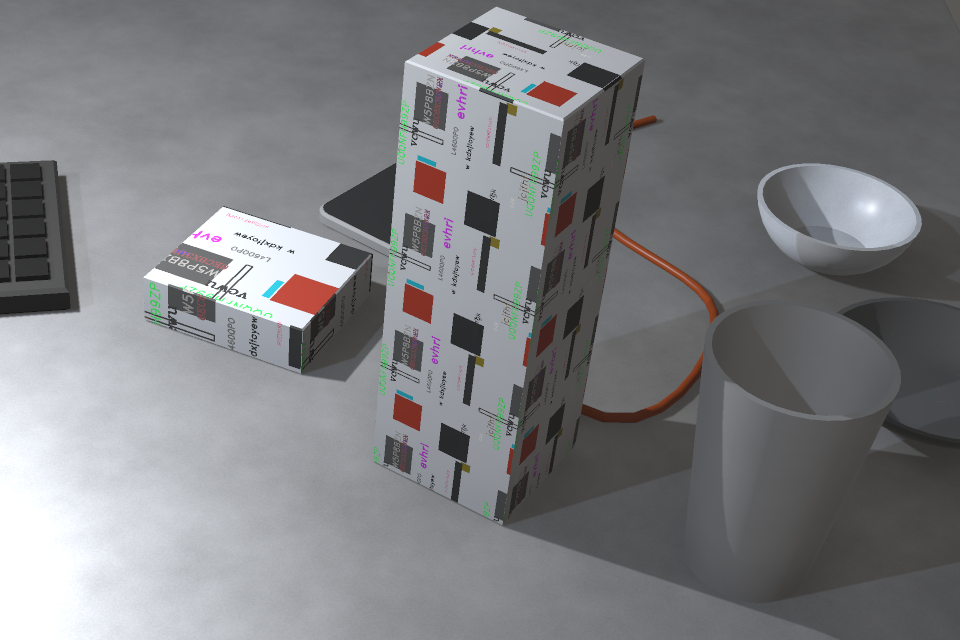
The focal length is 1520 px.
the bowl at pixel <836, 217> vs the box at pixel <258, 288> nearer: the box
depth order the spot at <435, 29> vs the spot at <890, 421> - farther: the spot at <435, 29>
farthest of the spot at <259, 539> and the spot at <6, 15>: the spot at <6, 15>
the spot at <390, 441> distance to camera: 27.2 in
